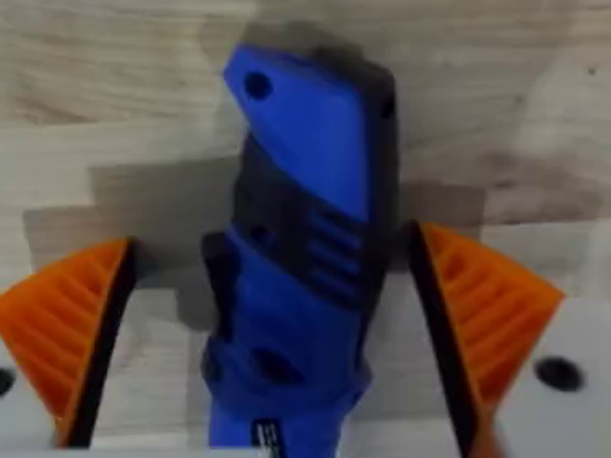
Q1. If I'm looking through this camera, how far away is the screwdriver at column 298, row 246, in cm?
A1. The camera is 16.5 centimetres from the screwdriver at column 298, row 246.

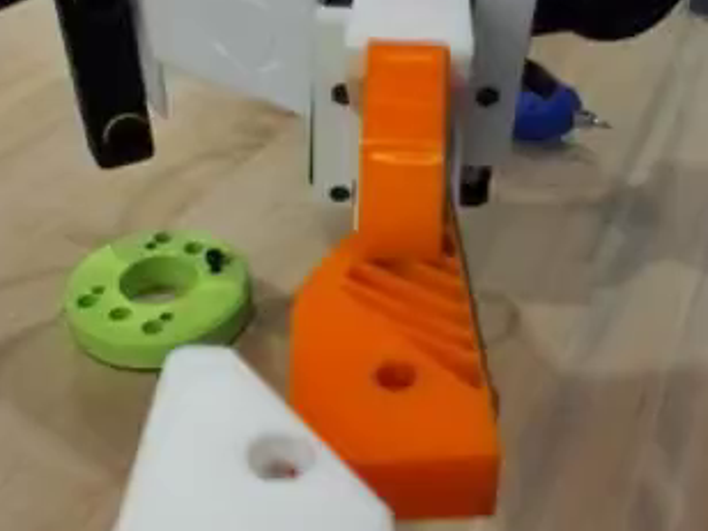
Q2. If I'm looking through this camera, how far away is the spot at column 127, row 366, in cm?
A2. The camera is 38.9 centimetres from the spot at column 127, row 366.

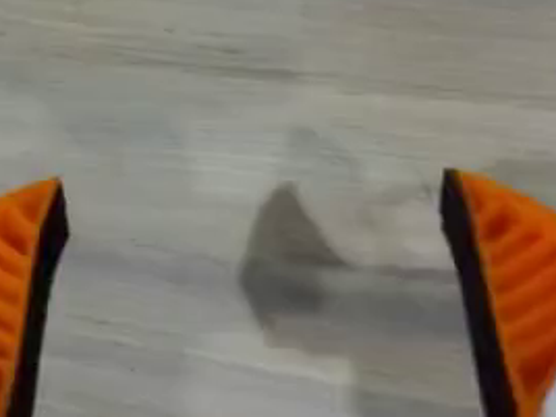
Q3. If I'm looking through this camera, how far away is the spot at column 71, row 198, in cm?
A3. The camera is 41.0 centimetres from the spot at column 71, row 198.

